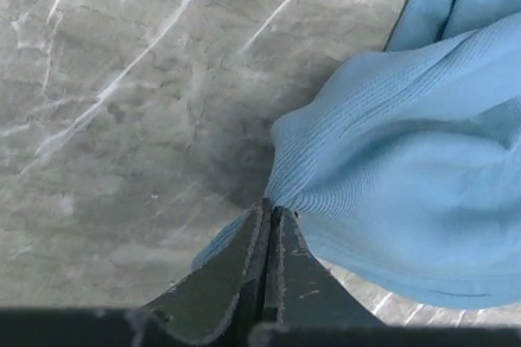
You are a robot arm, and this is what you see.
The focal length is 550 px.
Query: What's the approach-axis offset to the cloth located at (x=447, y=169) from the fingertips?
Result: 9.2 centimeters.
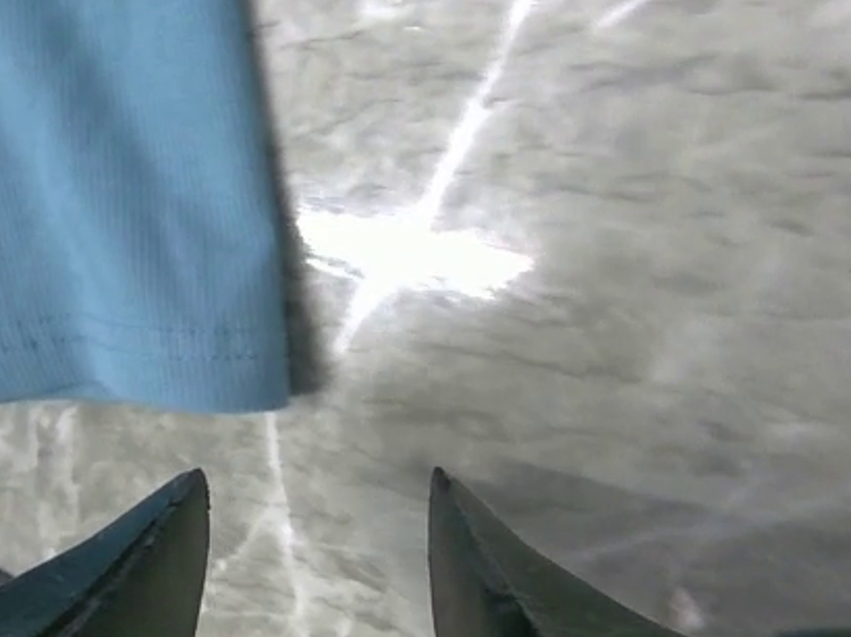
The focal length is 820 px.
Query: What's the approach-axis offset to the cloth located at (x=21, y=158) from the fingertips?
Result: 7.8 centimeters.
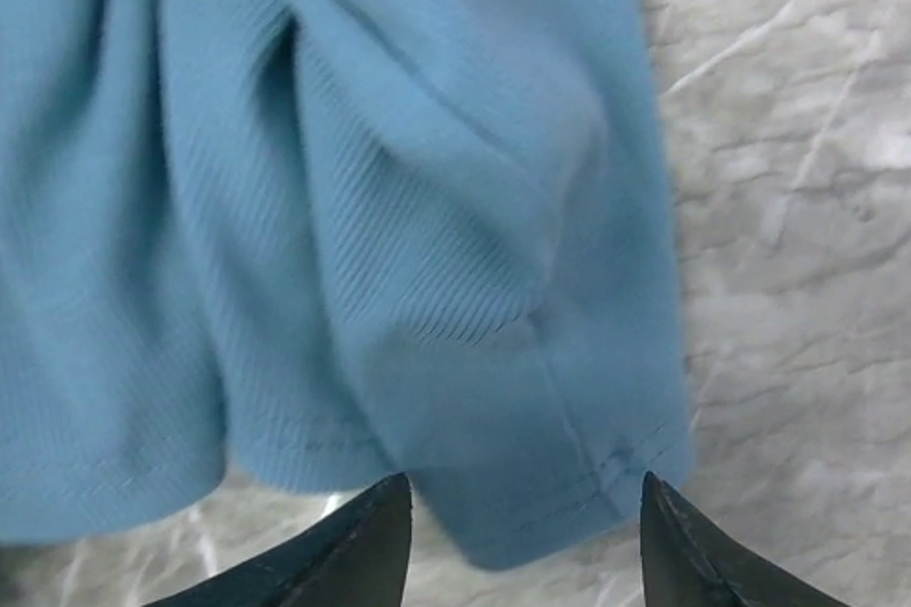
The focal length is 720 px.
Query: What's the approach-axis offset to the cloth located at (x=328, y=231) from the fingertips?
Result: 1.9 centimeters.
